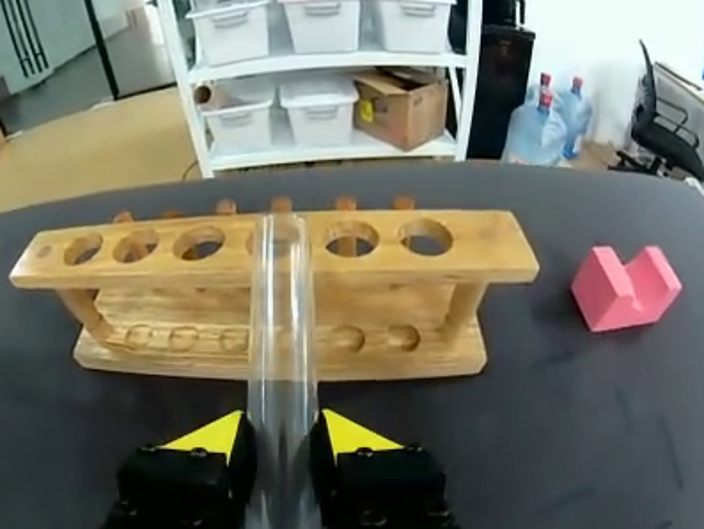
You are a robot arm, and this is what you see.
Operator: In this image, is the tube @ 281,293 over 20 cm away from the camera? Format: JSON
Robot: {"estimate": false}
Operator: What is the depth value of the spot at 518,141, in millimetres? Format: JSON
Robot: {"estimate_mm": 1475}
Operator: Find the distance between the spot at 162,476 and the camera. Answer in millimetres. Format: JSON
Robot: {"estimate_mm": 60}
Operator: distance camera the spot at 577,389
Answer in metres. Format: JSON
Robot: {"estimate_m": 0.187}
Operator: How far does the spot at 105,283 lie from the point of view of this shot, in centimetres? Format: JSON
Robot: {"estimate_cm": 13.3}
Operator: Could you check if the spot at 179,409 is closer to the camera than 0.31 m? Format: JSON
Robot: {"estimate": true}
